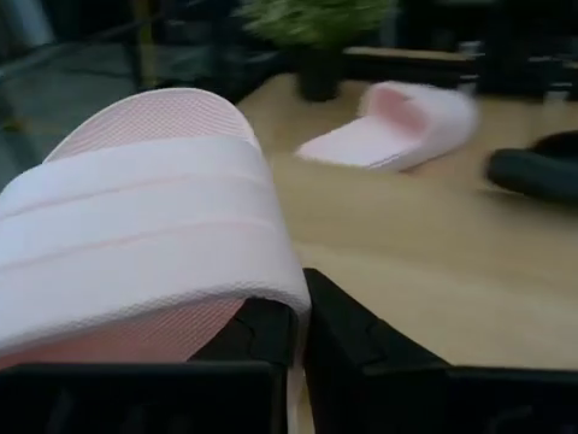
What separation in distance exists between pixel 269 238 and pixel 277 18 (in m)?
0.448

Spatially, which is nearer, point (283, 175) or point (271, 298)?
point (271, 298)

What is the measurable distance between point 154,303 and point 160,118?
8.0 cm

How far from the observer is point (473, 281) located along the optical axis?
0.252 metres

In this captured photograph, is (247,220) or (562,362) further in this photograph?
(562,362)

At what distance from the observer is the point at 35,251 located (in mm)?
90

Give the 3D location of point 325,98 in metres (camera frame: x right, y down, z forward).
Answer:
(0.053, -0.177, 0.590)

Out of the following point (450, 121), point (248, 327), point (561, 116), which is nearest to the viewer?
point (248, 327)

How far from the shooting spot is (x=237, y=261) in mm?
89

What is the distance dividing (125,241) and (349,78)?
64.5 centimetres

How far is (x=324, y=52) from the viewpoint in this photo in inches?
20.17

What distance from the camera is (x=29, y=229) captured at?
3.82 inches

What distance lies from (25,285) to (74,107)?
3.716 m

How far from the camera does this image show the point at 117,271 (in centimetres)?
8.4

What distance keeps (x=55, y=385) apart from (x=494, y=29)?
0.671 metres

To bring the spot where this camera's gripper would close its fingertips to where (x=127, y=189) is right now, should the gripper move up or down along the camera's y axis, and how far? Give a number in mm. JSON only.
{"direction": "up", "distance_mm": 28}

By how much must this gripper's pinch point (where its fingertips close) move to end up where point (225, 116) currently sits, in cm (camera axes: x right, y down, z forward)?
(-2.4, -5.6, 2.9)

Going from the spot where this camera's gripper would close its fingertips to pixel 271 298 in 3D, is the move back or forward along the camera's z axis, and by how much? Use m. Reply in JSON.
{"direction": "back", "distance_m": 0.025}

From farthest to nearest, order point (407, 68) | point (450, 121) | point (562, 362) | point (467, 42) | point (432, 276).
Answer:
point (467, 42)
point (407, 68)
point (450, 121)
point (432, 276)
point (562, 362)

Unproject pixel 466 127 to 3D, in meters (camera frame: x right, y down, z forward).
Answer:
(0.201, -0.102, 0.461)

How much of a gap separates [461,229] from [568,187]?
0.068 meters

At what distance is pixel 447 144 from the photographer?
445 millimetres

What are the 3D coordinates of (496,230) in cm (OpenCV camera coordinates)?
(14.7, 1.0, 28.8)

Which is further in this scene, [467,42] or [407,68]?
[467,42]

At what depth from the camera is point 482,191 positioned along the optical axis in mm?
324

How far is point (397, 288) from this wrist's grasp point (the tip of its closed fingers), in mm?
156

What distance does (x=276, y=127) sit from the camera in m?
0.542
